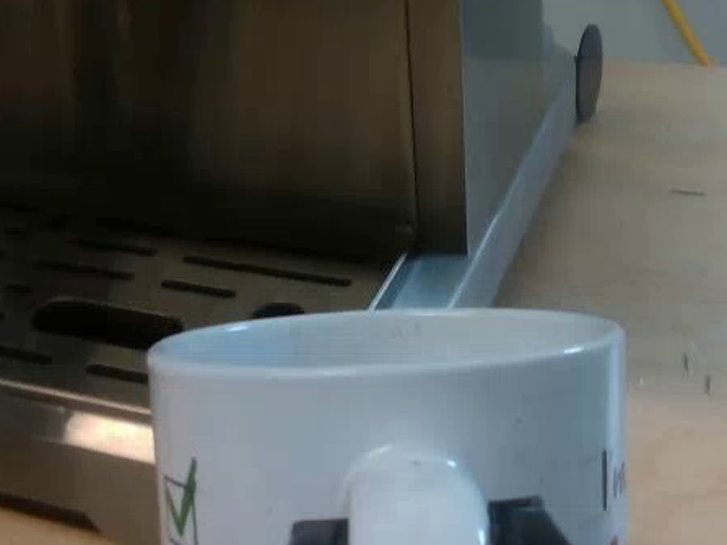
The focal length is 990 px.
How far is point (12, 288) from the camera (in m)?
0.367
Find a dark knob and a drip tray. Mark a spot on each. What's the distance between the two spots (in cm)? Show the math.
Dark knob: pixel (589, 49), depth ≈ 52.7 cm
Drip tray: pixel (119, 326), depth ≈ 35.2 cm
Gap in the image plane ≈ 24.9 cm
Depth gap = 52.7 - 35.2 = 17.5 cm
Straight-line distance = √(gap in the image plane² + depth gap²) = √(24.9² + 17.5²) = 30.4 cm
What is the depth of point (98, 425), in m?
0.309
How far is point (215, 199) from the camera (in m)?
0.392
